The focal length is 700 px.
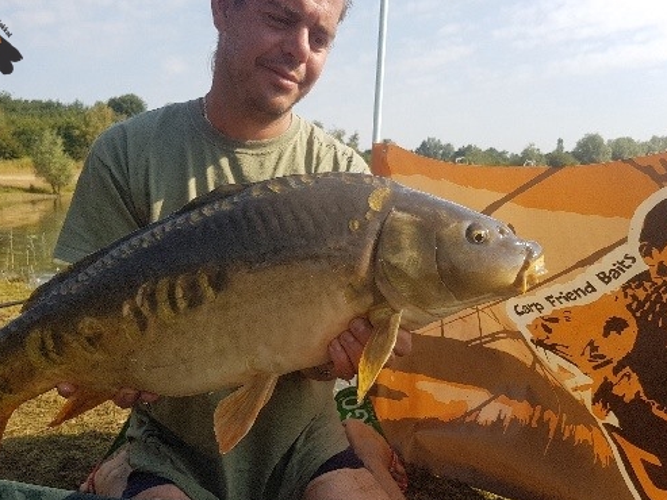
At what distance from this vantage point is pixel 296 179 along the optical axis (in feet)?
5.72

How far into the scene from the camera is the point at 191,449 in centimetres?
223

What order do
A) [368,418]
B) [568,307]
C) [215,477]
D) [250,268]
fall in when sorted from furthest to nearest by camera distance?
[368,418] > [568,307] > [215,477] > [250,268]

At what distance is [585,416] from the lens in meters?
2.56

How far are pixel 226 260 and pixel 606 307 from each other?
4.91ft

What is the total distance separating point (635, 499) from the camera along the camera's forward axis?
2442mm

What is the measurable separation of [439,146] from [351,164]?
369 inches

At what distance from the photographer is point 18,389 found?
175 cm

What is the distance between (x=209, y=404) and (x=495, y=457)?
123 centimetres

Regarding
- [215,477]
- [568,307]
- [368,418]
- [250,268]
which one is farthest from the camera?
[368,418]

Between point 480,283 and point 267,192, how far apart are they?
1.84 ft

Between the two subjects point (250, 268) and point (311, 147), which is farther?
point (311, 147)

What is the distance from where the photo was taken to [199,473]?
222cm

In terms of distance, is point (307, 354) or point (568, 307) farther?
point (568, 307)

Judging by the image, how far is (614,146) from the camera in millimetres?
14653

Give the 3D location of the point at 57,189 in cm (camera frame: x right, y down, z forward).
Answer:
(-1880, -411, 4673)

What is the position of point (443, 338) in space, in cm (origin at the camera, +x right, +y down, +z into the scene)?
(46, 37, 293)

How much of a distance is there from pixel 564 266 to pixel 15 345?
1.89 meters

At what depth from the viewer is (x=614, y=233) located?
8.20ft

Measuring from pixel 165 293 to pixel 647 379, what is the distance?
1.68 meters

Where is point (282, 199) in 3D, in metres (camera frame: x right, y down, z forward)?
(-0.13, -0.12, 1.72)

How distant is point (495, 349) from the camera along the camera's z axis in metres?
2.79
